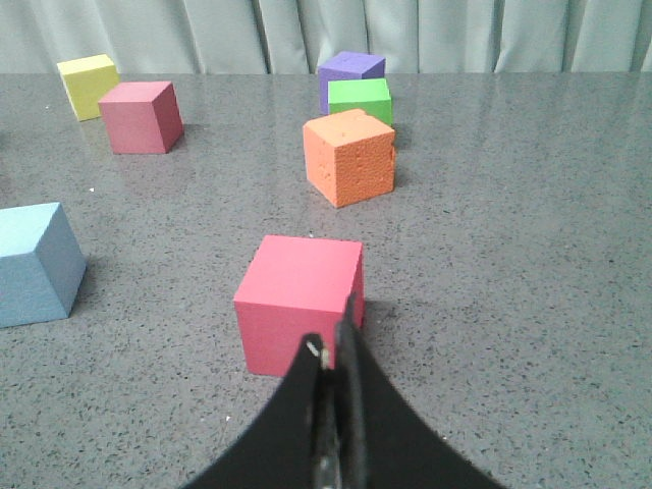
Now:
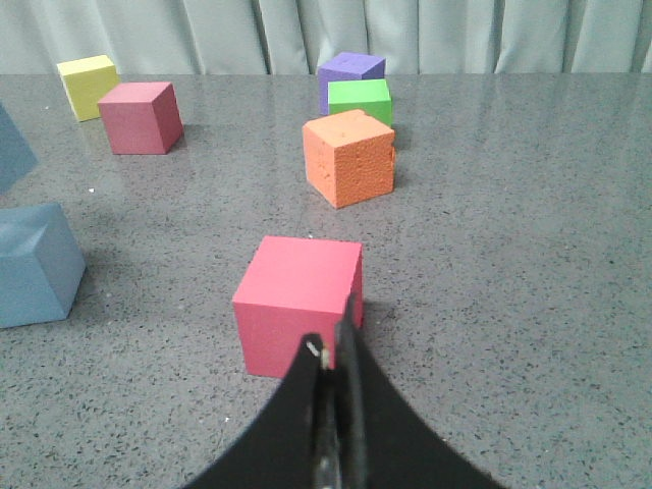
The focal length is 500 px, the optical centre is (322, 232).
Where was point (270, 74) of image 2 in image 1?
[270, 74]
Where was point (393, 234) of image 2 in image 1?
[394, 234]
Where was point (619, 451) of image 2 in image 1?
[619, 450]
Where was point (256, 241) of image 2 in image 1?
[256, 241]
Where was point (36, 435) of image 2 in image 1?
[37, 434]
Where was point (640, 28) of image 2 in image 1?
[640, 27]
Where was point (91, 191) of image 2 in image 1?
[91, 190]
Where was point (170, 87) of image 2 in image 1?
[170, 86]
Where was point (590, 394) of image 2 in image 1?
[590, 393]
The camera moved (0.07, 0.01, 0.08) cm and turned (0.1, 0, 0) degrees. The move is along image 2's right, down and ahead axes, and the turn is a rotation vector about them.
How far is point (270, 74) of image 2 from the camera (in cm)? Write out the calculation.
In image 1: (270, 74)
Lens distortion: small
Corrected for the turn = (270, 74) rotated by (-0.1, 0, 0) degrees = (270, 75)
Parallax in y = 75 - 74 = 1 px, too small to triangulate
Depth by eye ≈ 76.4 cm
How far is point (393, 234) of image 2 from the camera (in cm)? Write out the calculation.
In image 1: (394, 234)
Lens distortion: small
Corrected for the turn = (394, 234) rotated by (-0.1, 0, 0) degrees = (394, 235)
Parallax in x = 394 - 393 = 1 px, too small to triangulate
Depth by eye ≈ 40.9 cm
